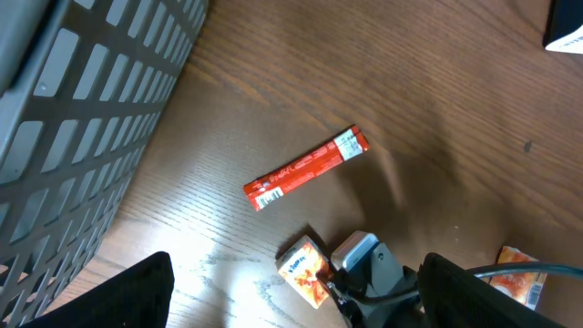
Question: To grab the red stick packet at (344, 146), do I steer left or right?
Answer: Right

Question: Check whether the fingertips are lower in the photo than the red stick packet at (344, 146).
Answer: Yes

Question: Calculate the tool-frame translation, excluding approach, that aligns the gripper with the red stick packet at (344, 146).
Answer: 0.062 m right / 0.066 m down

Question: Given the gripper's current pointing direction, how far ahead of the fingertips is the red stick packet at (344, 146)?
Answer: 0.260 m

